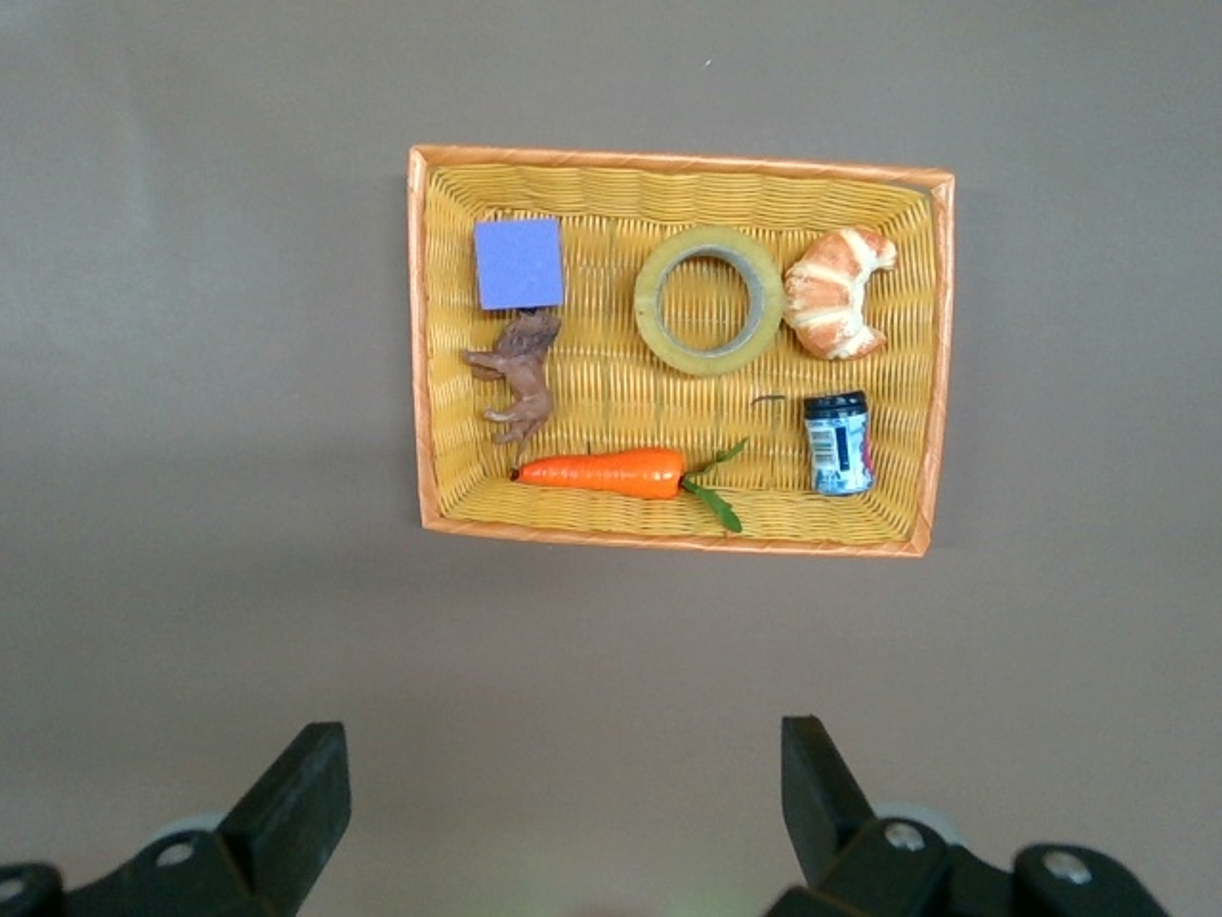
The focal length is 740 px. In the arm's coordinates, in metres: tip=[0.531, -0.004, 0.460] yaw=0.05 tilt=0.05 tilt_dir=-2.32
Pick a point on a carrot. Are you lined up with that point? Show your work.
Carrot: pixel (646, 472)
Where the gripper would land: (617, 452)
Offset right in the image ~ 0.023 m
Offset up in the image ~ -0.014 m
Image right, in the arm's axes = (cos(yaw), sin(yaw)) = (cos(0.05), sin(0.05)) = (0.999, 0.050)
Image up, in the arm's axes = (-sin(yaw), cos(yaw)) = (-0.050, 0.999)
Move = offset right * image right + offset up * image up = 0.023 * (0.999, 0.050) + (-0.014) * (-0.050, 0.999) = (0.024, -0.013) m
Goal = tip + move = (0.531, -0.004) + (0.024, -0.013) = (0.555, -0.017) m
Distance to move = sqrt(0.024**2 + (-0.013)**2) = 0.027 m
Lined up (within 0.02 m)? 0.027 >= 0.02, so no
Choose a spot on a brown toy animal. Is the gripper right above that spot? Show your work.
Brown toy animal: pixel (520, 354)
Where the gripper would land: (617, 452)
Offset right in the image ~ -0.074 m
Offset up in the image ~ 0.080 m
Image right, in the arm's axes = (cos(yaw), sin(yaw)) = (cos(0.05), sin(0.05)) = (0.999, 0.050)
Image up, in the arm's axes = (-sin(yaw), cos(yaw)) = (-0.050, 0.999)
Move = offset right * image right + offset up * image up = -0.074 * (0.999, 0.050) + 0.080 * (-0.050, 0.999) = (-0.078, 0.076) m
Goal = tip + move = (0.531, -0.004) + (-0.078, 0.076) = (0.453, 0.072) m
Distance to move = sqrt((-0.078)**2 + 0.076**2) = 0.109 m
Lined up (within 0.02 m)? 0.109 >= 0.02, so no
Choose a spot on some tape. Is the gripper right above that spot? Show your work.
Tape: pixel (722, 243)
Where the gripper would land: (617, 452)
Offset right in the image ~ 0.080 m
Offset up in the image ~ 0.158 m
Image right, in the arm's axes = (cos(yaw), sin(yaw)) = (cos(0.05), sin(0.05)) = (0.999, 0.050)
Image up, in the arm's axes = (-sin(yaw), cos(yaw)) = (-0.050, 0.999)
Move = offset right * image right + offset up * image up = 0.080 * (0.999, 0.050) + 0.158 * (-0.050, 0.999) = (0.072, 0.162) m
Goal = tip + move = (0.531, -0.004) + (0.072, 0.162) = (0.603, 0.158) m
Distance to move = sqrt(0.072**2 + 0.162**2) = 0.177 m
Lined up (within 0.02 m)? 0.177 >= 0.02, so no
